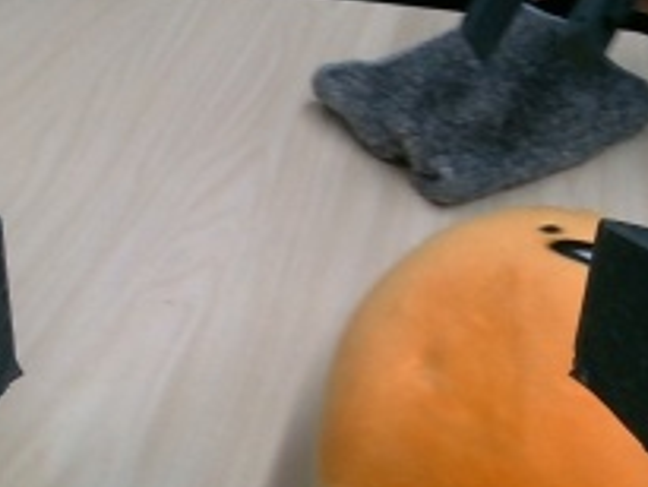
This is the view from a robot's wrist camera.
Of pixel (380, 131) and pixel (614, 393), the camera is farther from pixel (380, 131).
Of pixel (542, 49) and pixel (143, 245), the camera is farther from pixel (542, 49).
Of pixel (346, 118) and pixel (137, 466), the camera is farther from pixel (346, 118).
The segment joining pixel (380, 131) and pixel (614, 393) has a length of 29.3 cm.
The direct distance between pixel (542, 49) and pixel (346, 118) works out to 13.0 cm.
